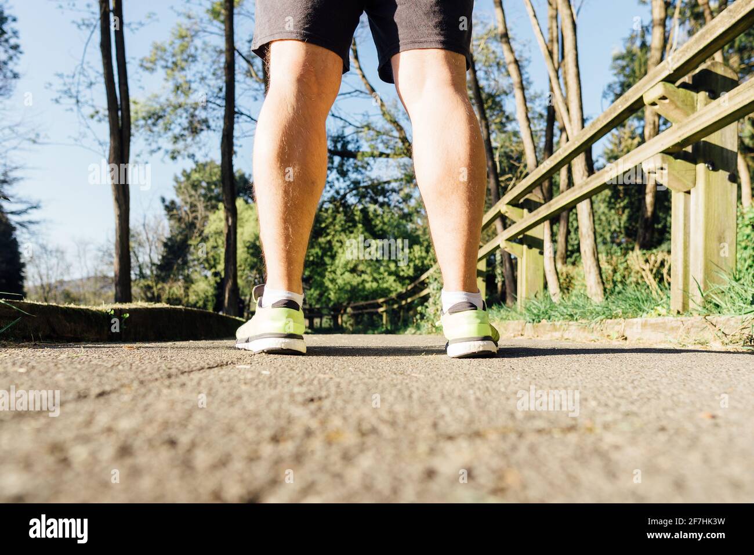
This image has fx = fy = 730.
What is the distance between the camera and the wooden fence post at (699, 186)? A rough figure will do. Looking through the camera, the wooden fence post at (699, 186) is about 3.26 m away.
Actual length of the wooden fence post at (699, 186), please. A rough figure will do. The object referred to as the wooden fence post at (699, 186) is roughly 1.04 m long.
